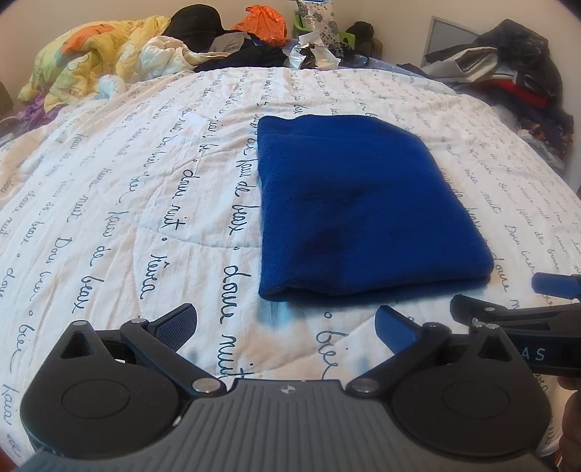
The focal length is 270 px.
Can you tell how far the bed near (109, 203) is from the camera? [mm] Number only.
252
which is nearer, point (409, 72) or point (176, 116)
point (176, 116)
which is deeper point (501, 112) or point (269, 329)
point (501, 112)
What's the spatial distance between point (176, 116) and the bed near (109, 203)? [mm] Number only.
238
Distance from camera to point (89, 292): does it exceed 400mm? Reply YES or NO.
NO.
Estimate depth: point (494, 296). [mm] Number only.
201
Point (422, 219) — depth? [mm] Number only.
223
